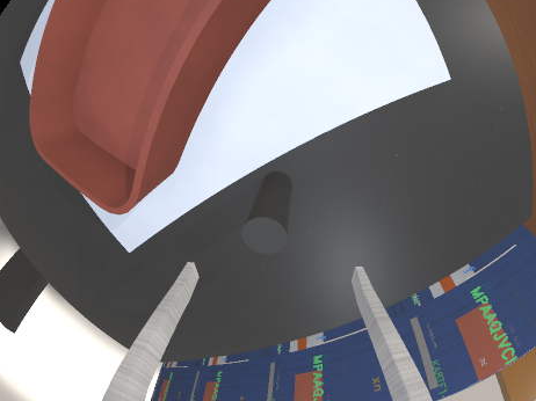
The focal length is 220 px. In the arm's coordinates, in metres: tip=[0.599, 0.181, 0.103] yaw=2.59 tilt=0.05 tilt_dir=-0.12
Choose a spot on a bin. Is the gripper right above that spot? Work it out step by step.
Bin: at (129, 84)
Going straight down, the gripper lands at: (276, 251)
Offset right in the image ≈ -0.152 m
Offset up in the image ≈ 0.123 m
Image right, in the arm's axes = (cos(yaw), sin(yaw)) = (cos(2.59), sin(2.59)) = (-0.852, 0.524)
Image up, in the arm's axes = (-sin(yaw), cos(yaw)) = (-0.524, -0.852)
Move = offset right × image right + offset up × image up = -0.152 × (-0.852, 0.524) + 0.123 × (-0.524, -0.852) = (0.065, -0.184) m
Goal = tip + move = (0.599, 0.181) + (0.065, -0.184) = (0.664, -0.003) m
Distance to move = √(0.065² + (-0.184)²) = 0.195 m
Lined up (within 0.02 m)? 0.195 ≥ 0.02, so no
